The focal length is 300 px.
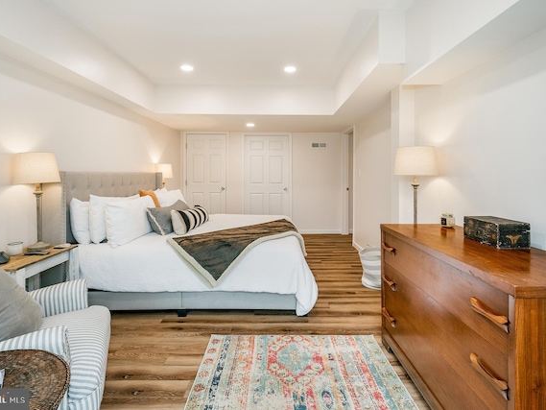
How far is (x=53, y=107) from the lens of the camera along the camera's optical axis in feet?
8.62

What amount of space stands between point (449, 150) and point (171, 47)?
2.78m

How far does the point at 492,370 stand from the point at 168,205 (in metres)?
3.40

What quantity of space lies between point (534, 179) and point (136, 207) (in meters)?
2.96

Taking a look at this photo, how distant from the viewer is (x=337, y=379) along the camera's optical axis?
5.79ft

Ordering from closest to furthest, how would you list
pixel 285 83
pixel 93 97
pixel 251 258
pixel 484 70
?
pixel 484 70
pixel 251 258
pixel 93 97
pixel 285 83

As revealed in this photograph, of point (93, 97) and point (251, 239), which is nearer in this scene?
point (251, 239)

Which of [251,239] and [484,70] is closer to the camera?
[484,70]

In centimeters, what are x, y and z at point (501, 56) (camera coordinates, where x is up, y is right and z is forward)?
(86, 132, 174)

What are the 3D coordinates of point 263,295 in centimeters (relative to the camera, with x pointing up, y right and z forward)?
(-78, -8, 258)

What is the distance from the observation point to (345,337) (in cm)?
223

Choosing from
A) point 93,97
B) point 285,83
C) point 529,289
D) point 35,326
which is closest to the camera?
point 529,289

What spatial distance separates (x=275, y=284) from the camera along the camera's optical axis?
2.52 metres

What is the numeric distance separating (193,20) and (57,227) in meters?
2.13

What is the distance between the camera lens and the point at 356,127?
515cm

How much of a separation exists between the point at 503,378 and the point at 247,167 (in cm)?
551

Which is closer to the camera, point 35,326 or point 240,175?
point 35,326

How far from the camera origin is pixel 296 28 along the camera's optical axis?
8.69ft

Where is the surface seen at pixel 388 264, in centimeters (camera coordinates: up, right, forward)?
(-41, 79, 205)

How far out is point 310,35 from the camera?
2770mm

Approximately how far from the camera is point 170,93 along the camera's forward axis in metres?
4.24

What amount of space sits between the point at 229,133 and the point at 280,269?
13.8 ft

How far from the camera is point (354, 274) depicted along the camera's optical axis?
3721mm
